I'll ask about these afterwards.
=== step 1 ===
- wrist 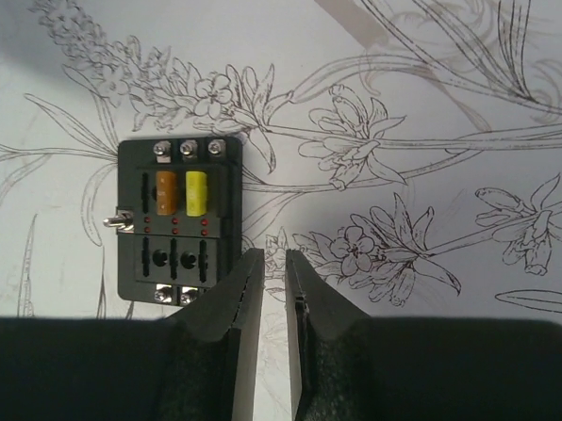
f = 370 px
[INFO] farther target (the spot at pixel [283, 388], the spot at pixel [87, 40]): spot at pixel [87, 40]
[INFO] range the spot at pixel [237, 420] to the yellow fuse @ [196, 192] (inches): 3.9
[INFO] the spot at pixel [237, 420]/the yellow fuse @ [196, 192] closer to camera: spot at pixel [237, 420]
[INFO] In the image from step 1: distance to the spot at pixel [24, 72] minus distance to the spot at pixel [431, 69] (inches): 2.6
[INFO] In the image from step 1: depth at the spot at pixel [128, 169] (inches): 7.6
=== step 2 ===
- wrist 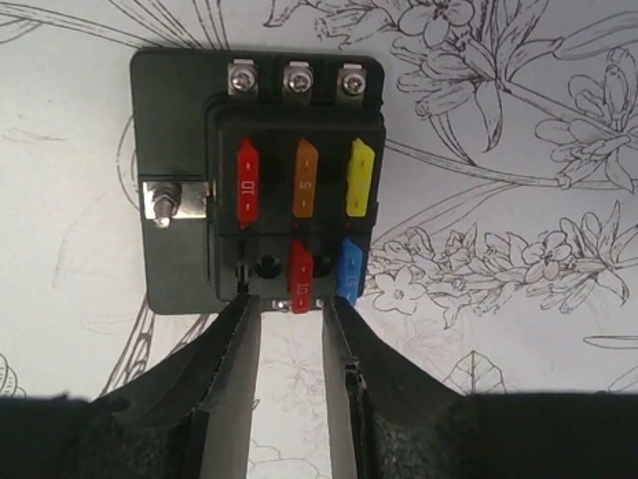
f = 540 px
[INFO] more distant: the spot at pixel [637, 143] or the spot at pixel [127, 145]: spot at pixel [637, 143]
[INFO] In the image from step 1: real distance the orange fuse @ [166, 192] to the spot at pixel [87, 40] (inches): 4.5
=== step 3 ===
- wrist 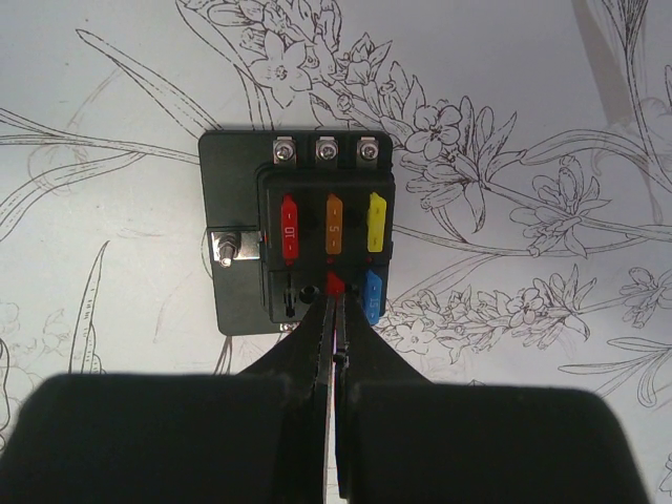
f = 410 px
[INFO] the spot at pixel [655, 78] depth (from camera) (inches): 6.5
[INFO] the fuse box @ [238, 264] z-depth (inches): 6.5
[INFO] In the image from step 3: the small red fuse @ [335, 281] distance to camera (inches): 6.0
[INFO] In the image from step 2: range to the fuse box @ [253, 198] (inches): 5.7
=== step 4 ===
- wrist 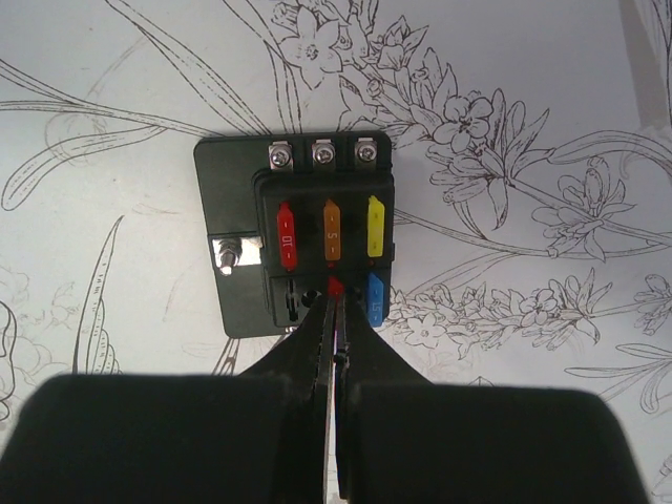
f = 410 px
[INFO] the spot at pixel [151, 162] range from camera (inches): 5.8
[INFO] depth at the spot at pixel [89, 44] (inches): 5.1
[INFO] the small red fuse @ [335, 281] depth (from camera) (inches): 6.0
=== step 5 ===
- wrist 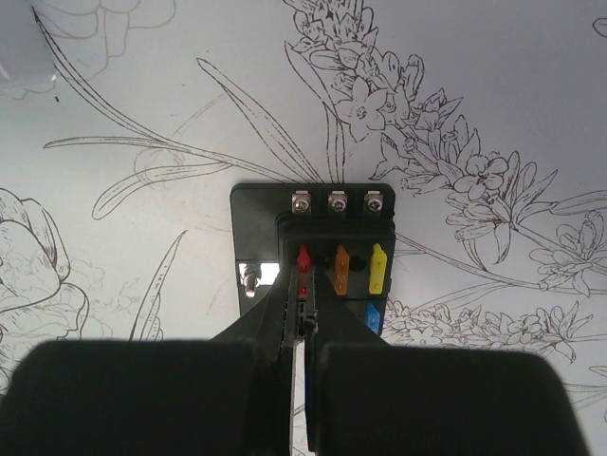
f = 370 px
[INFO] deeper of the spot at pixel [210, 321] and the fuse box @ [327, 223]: spot at pixel [210, 321]
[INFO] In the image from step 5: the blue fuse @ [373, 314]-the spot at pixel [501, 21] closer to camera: spot at pixel [501, 21]
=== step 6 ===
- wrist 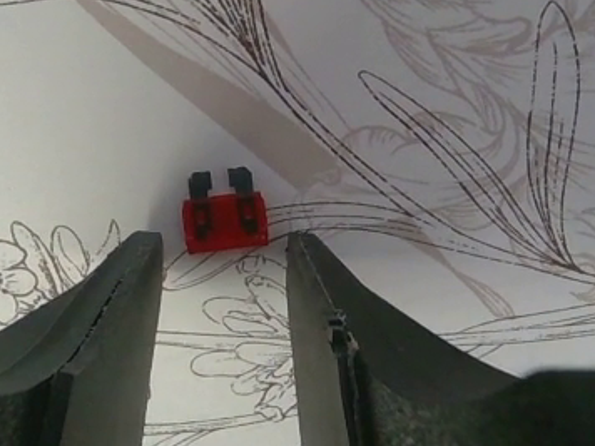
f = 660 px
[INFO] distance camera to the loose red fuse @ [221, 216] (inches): 5.8
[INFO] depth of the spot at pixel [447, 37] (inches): 5.5
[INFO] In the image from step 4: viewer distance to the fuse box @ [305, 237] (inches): 5.7
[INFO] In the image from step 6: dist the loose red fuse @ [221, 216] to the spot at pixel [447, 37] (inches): 2.4
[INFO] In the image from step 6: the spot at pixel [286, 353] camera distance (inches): 6.5
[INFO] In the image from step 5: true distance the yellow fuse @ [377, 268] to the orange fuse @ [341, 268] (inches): 0.6
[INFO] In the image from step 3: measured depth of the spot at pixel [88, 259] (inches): 6.3
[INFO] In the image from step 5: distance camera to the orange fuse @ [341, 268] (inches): 6.1
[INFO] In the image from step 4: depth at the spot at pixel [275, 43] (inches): 5.3
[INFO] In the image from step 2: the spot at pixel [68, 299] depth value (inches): 7.0
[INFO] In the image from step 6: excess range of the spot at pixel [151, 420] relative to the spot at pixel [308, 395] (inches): 2.2
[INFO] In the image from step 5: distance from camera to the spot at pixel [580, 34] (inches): 5.4
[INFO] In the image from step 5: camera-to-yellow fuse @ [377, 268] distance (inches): 6.2
